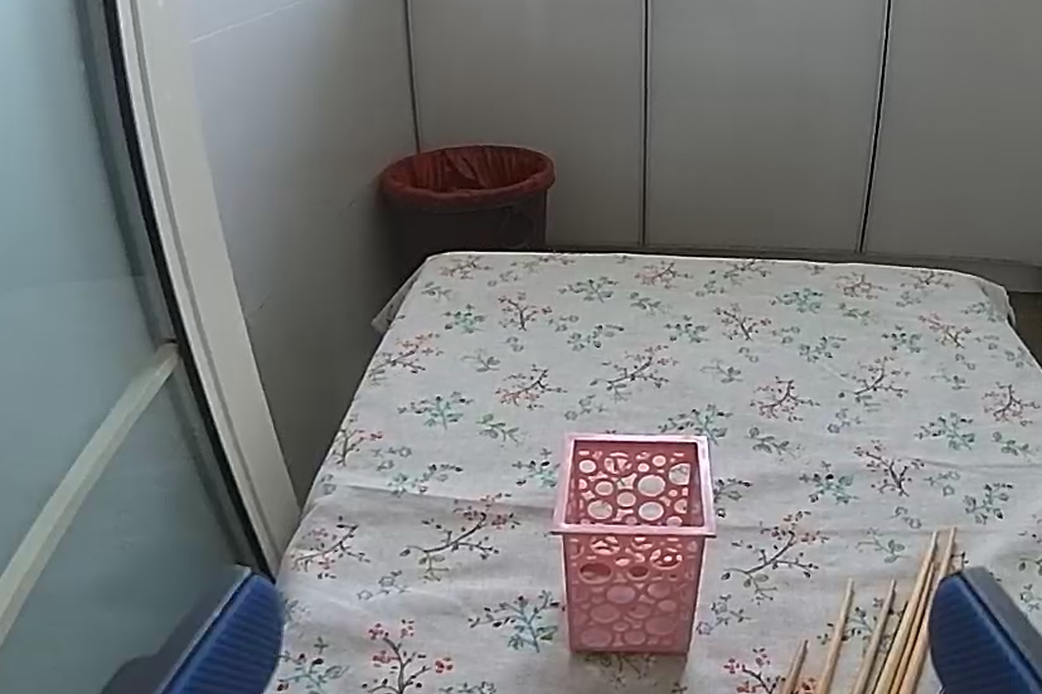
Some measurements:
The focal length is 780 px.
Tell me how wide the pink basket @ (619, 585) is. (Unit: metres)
Somewhere near 0.068 metres.
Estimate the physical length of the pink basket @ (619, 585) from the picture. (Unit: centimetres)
11.9 centimetres, roughly.
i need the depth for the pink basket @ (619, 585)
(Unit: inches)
Somewhere near 14.8 inches.
